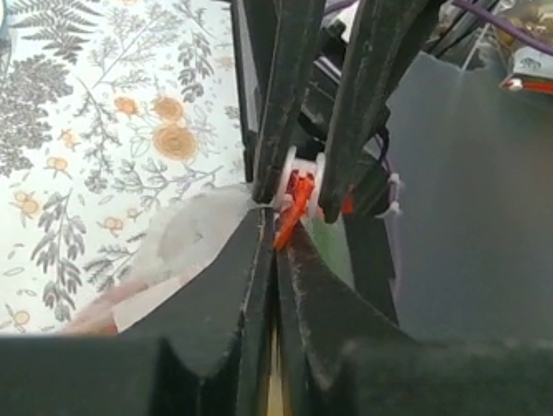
The range from the camera to the spot at x=267, y=108 is 14 centimetres.
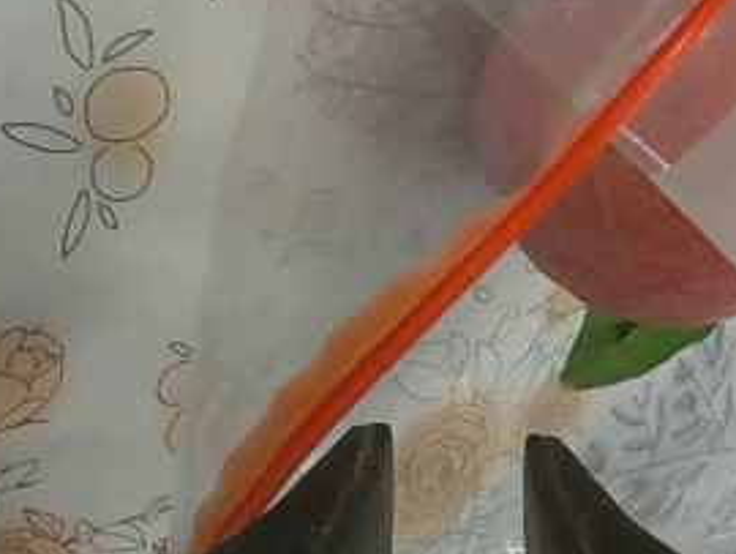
The range from the camera to the spot at x=58, y=331 is 16 centimetres.
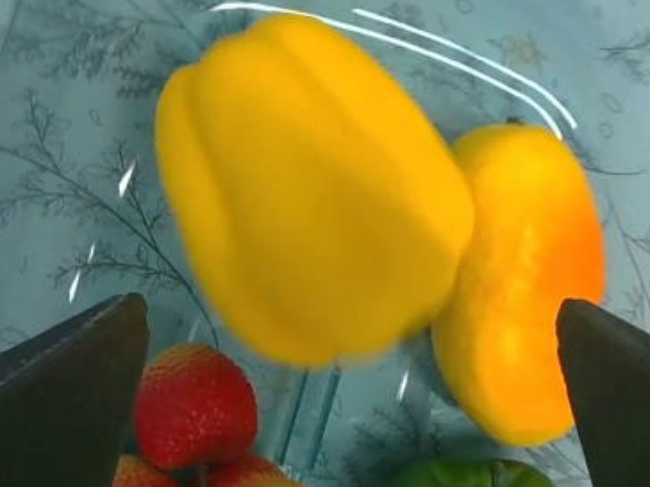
The range from the camera to the spot at x=288, y=453 is 26 centimetres.
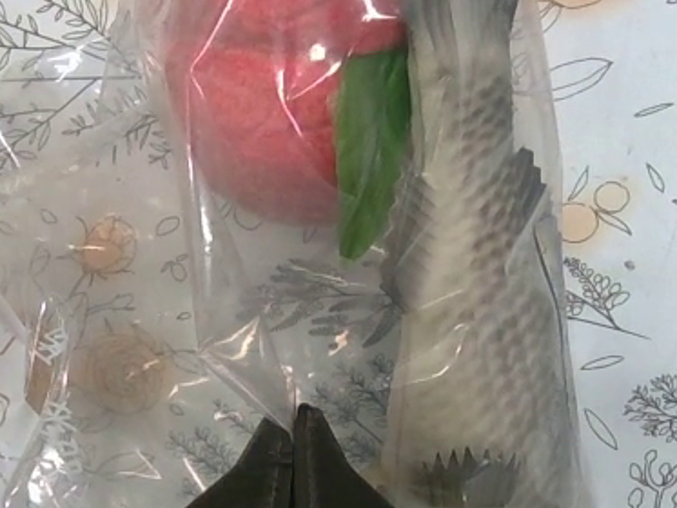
The range from the camera to the spot at x=376, y=24 is 14 centimetres.
